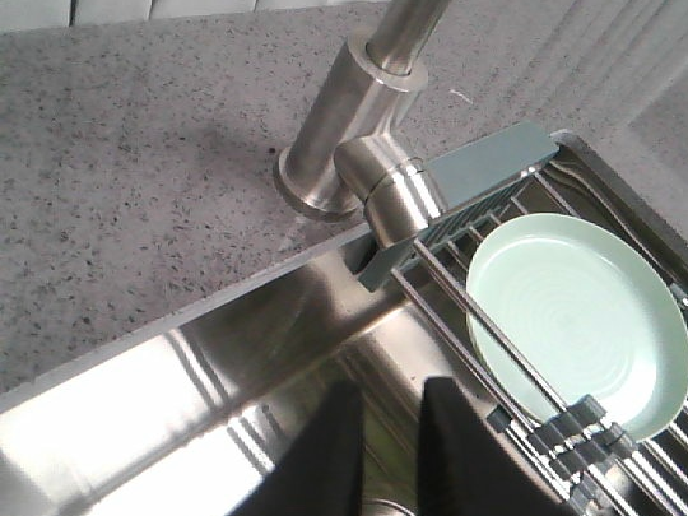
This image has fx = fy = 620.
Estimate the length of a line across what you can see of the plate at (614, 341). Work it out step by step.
Actual size ≈ 18.3 cm
Endpoints: (507, 221), (678, 412)
Size in pixels = √((678 - 507)² + (412 - 221)²) = 256 px
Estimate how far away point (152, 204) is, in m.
0.30
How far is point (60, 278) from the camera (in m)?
0.26
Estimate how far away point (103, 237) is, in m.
0.28
